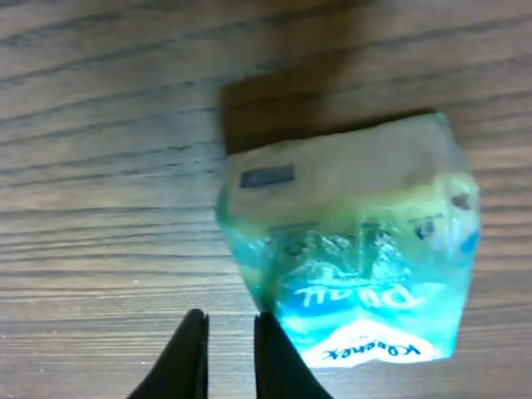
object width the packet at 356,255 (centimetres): 5
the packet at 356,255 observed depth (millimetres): 73
